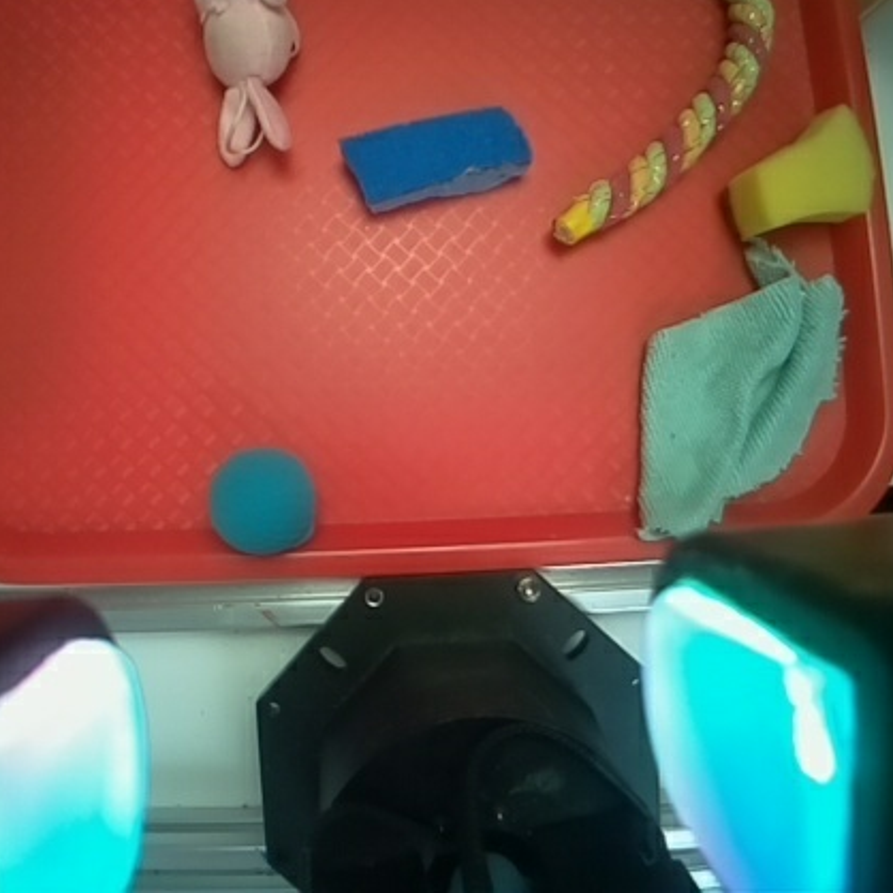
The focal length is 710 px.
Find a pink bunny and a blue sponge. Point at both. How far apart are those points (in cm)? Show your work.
Pink bunny: at (251, 33), depth ~ 27.8 cm
Blue sponge: at (460, 154), depth ~ 29.3 cm
Difference across the image ~ 9.6 cm
Depth difference = 29.3 - 27.8 = 1.5 cm
Total distance = sqrt(difference across the image**2 + depth difference**2) = sqrt(9.6**2 + 1.5**2) = 9.7 cm
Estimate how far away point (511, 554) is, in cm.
28.0
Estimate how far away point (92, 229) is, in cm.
29.7
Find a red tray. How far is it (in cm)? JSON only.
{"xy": [122, 310], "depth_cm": 29.6}
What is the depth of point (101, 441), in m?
0.29
